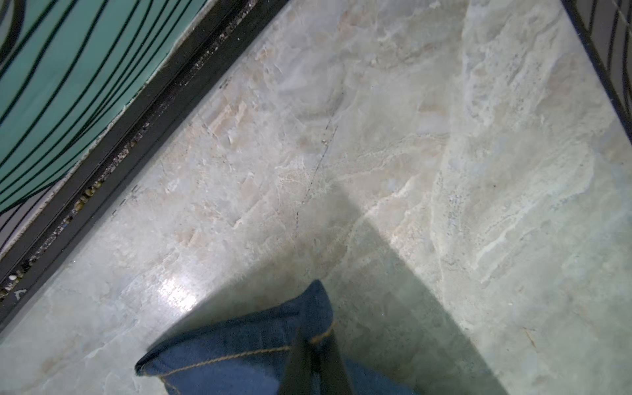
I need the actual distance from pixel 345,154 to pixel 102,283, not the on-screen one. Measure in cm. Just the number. 17.1
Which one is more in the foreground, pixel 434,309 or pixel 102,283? pixel 102,283
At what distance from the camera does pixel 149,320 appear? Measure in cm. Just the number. 14.6
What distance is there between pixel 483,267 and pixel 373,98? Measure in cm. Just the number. 14.1
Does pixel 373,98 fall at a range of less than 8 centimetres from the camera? nope
